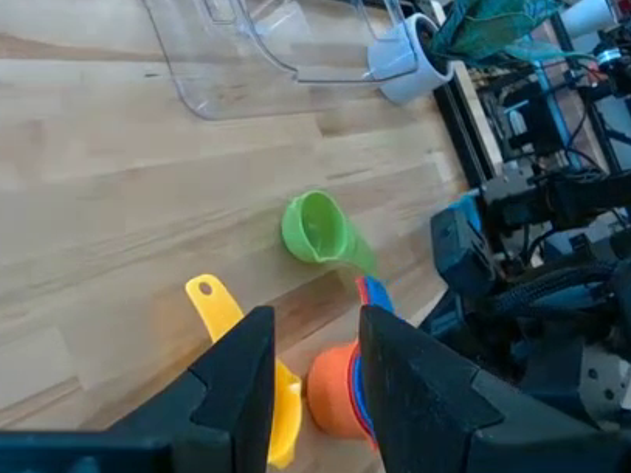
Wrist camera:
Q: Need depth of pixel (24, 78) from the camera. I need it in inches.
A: 12.7 inches.
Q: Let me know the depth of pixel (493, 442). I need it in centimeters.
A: 5.7 centimeters.
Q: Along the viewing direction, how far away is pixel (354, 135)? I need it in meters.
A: 0.606 meters.
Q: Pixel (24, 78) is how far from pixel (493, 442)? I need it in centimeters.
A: 36.6 centimeters.
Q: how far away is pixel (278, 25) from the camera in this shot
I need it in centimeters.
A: 55.4 centimeters.
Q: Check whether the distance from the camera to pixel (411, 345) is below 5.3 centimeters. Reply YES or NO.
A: NO.
